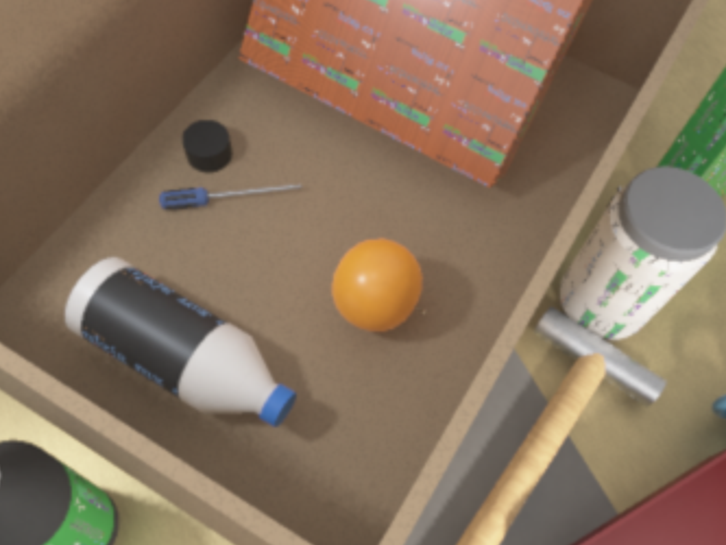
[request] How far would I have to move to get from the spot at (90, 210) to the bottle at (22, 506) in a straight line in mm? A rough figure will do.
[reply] 320 mm.
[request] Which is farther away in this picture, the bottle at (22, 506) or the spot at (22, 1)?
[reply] The spot at (22, 1).
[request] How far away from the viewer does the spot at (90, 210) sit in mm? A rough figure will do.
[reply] 626 mm.
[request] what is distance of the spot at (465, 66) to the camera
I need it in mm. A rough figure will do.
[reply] 596 mm.
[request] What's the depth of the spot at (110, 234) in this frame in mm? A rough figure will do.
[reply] 615 mm.
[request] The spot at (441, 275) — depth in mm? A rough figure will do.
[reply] 610 mm.
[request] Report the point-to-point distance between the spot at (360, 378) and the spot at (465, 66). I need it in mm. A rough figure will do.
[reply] 278 mm.
